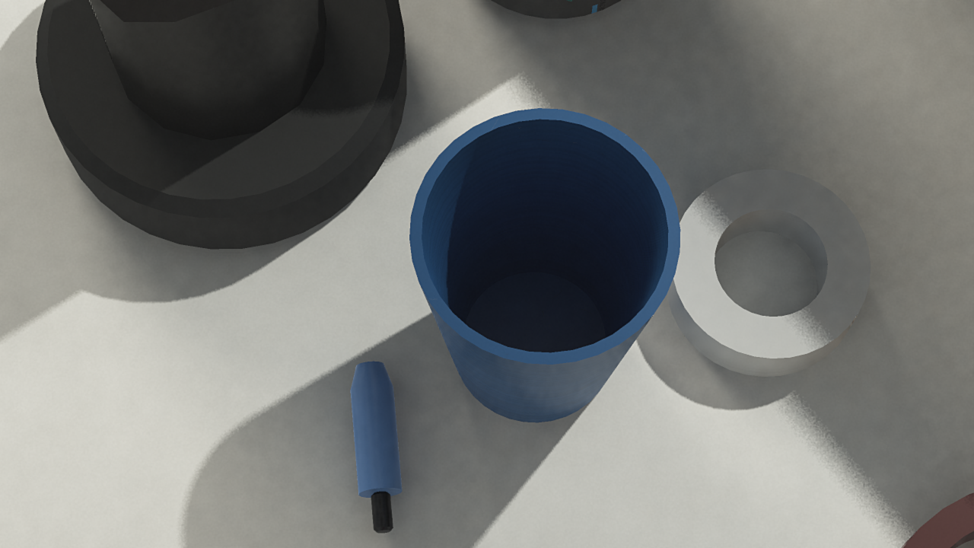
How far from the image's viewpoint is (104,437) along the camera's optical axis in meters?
0.624

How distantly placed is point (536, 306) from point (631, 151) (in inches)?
3.75

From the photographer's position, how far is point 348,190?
63.3 centimetres

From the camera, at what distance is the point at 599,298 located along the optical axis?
0.627 meters

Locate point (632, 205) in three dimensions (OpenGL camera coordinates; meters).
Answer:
(0.038, 0.018, -0.568)

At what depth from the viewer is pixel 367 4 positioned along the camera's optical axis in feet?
2.060

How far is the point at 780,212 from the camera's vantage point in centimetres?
62.8

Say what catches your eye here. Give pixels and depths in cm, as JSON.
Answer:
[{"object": "plug", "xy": [376, 441], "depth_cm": 61.2}]

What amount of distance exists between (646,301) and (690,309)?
6.7 cm

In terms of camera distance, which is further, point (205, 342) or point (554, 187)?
point (205, 342)

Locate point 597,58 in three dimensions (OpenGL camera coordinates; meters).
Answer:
(0.033, 0.065, -0.661)

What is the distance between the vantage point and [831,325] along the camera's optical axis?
2.021 feet

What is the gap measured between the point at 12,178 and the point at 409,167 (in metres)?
0.117

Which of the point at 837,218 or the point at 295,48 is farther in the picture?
the point at 837,218

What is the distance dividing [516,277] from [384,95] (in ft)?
0.213

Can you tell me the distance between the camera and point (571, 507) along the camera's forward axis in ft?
2.029

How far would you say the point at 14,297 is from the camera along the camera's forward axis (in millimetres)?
636

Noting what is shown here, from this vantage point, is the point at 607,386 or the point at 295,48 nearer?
the point at 295,48
